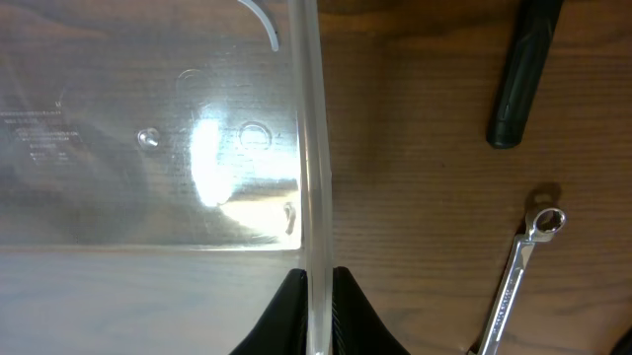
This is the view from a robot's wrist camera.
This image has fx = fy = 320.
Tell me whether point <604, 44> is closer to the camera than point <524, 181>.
Yep.
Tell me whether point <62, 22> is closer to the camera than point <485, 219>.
Yep.
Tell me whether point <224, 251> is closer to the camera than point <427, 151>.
Nope.
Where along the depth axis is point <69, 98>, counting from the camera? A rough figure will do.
0.17 m.
